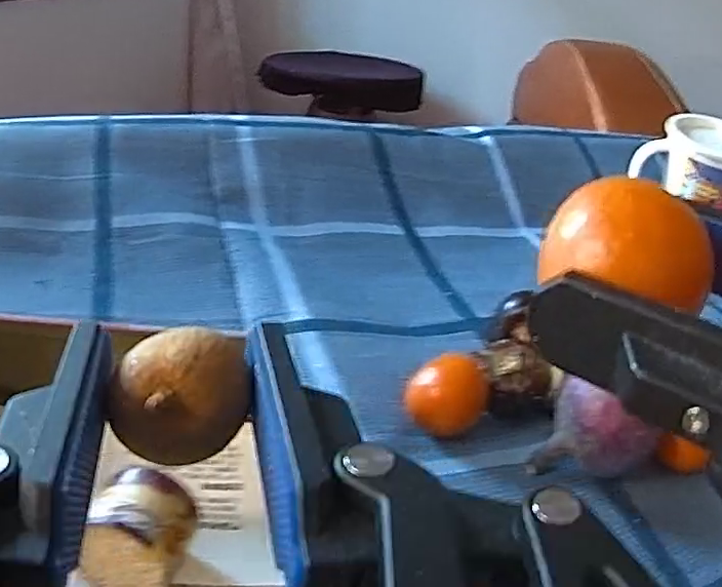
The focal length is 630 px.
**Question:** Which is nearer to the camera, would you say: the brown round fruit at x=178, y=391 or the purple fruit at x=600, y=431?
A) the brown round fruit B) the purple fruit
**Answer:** A)

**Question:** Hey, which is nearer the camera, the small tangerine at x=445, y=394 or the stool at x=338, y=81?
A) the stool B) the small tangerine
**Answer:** B)

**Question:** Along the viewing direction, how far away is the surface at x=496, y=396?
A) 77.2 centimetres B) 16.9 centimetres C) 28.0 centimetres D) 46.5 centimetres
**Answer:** C)

